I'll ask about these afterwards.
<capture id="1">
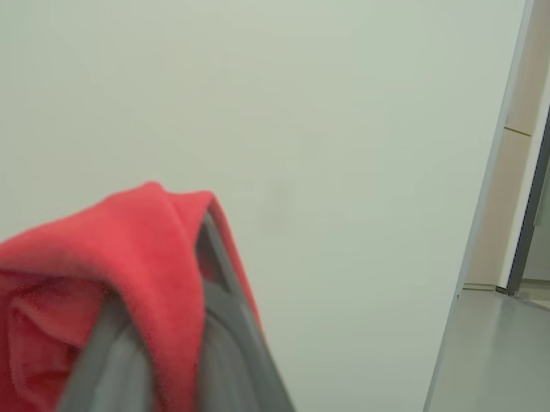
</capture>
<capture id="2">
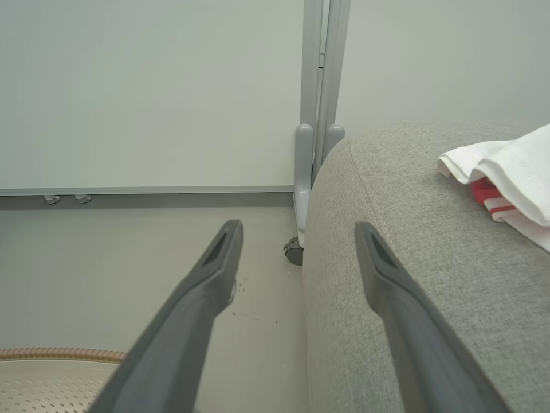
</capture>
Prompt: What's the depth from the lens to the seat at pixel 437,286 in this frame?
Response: Its depth is about 0.157 metres.

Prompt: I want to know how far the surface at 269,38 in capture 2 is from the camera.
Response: Maybe 0.511 metres.

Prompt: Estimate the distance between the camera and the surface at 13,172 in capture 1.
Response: Around 0.539 metres.

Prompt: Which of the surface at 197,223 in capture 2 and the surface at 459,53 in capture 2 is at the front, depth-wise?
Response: The surface at 459,53 in capture 2 is in front.

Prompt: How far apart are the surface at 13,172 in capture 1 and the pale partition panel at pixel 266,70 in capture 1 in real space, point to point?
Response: Roughly 0.390 metres.

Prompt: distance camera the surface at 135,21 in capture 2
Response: Close to 0.492 metres.

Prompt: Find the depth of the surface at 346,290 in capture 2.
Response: I'd say 0.208 metres.

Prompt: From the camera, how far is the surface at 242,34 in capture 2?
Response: About 0.508 metres.

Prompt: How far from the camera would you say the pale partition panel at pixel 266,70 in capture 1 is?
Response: Roughly 0.731 metres from the viewpoint.

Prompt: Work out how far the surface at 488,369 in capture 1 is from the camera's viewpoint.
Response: That's 2.450 metres.

